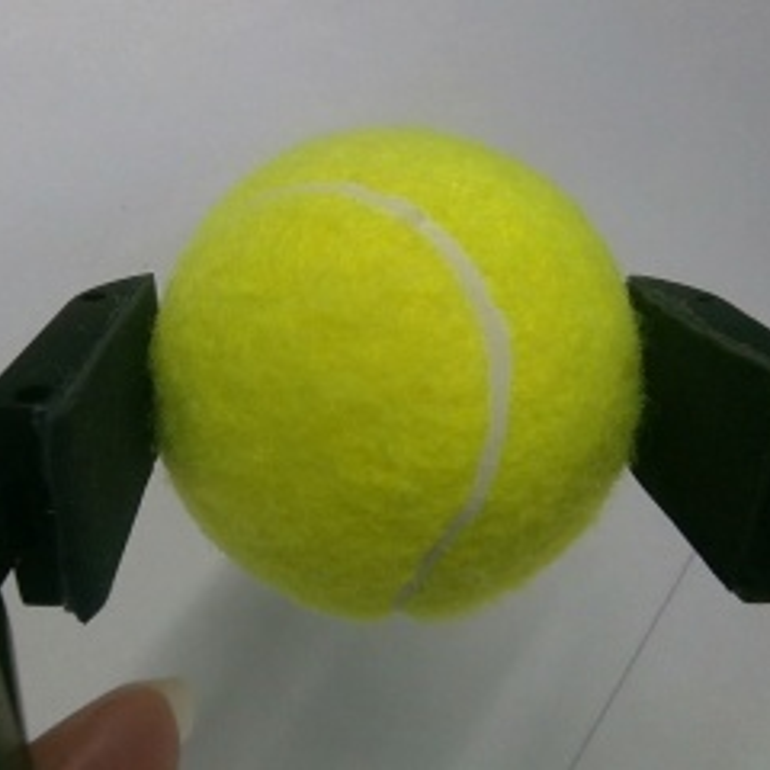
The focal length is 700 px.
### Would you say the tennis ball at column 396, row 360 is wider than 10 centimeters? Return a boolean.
false

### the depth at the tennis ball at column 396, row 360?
0.080 meters

